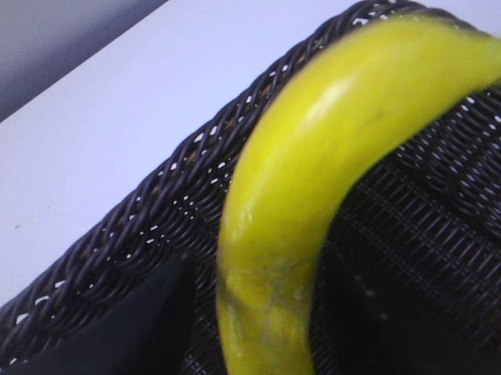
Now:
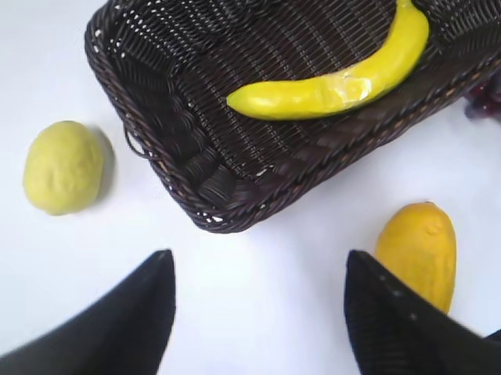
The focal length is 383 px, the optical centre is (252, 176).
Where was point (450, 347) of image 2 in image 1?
on the gripper
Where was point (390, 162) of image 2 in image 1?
out of view
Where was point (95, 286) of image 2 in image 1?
out of view
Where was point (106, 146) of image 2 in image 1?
out of view
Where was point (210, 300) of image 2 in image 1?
out of view
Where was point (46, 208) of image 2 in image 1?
out of view
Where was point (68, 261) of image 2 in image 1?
out of view
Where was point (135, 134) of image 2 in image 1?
out of view
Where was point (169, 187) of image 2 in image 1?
out of view
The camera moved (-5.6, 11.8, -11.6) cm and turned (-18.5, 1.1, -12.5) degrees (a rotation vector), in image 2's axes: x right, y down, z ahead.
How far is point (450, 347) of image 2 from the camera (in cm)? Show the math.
Same point in image 1: it moves with the camera, so can't triangulate
Depth ≈ 7.0 cm
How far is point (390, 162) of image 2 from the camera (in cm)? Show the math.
Same point in image 1: out of view, so can't triangulate
Depth ≈ 35.6 cm
